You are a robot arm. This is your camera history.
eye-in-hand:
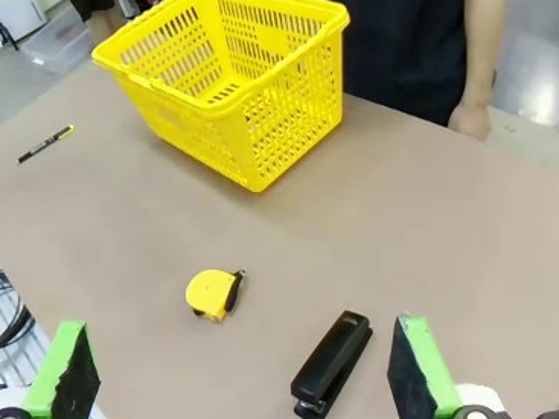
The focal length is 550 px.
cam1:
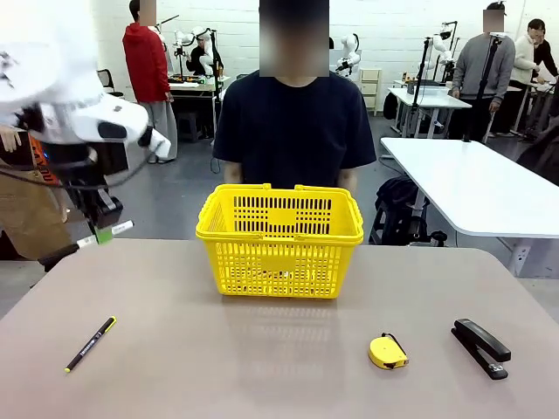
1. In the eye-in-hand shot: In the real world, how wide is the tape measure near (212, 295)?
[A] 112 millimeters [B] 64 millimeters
[B]
